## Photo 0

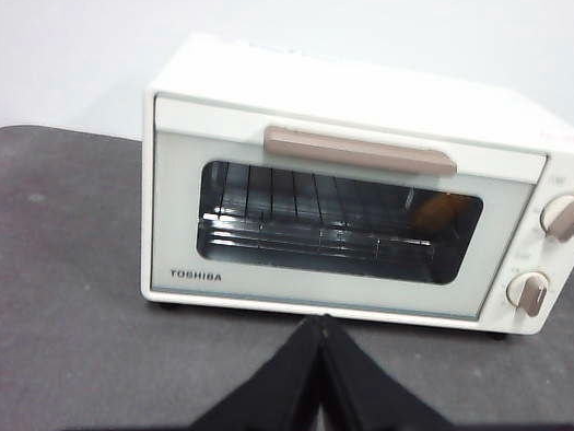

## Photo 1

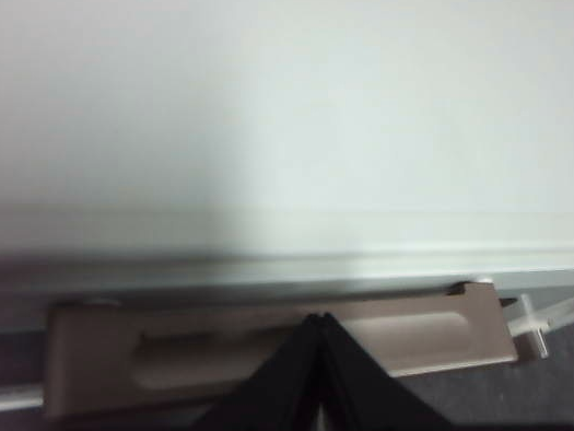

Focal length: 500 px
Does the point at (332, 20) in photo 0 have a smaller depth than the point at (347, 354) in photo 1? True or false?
False.
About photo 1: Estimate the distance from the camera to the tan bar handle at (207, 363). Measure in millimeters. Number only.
117
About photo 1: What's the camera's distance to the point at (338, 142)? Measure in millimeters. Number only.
164
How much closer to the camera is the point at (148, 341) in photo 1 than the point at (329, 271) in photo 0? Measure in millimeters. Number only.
303
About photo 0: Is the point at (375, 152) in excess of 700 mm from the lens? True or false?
False.
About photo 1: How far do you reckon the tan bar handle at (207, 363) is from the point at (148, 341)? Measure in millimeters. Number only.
14
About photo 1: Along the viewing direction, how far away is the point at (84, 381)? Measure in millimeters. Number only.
108
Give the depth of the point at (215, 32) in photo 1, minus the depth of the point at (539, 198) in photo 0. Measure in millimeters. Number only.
-205
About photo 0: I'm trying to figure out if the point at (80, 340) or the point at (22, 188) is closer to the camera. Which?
point at (80, 340)
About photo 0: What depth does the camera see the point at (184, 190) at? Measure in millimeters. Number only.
374
